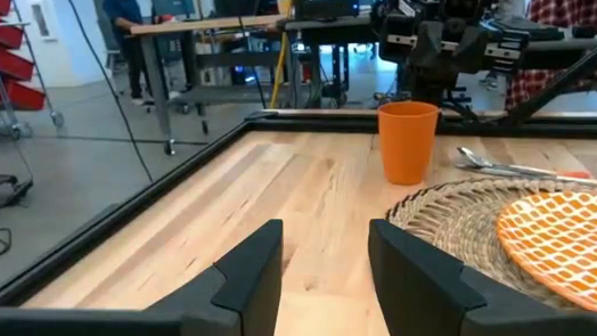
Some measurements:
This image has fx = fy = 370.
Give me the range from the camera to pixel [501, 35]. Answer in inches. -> roughly 19.4 in
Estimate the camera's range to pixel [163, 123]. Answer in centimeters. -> roughly 332.2 cm
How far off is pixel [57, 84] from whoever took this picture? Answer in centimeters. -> roughly 499.9 cm
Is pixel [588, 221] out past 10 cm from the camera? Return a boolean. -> true
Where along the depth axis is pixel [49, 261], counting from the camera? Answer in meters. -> roughly 0.376 m
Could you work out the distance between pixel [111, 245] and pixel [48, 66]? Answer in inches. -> roughly 221.8 in
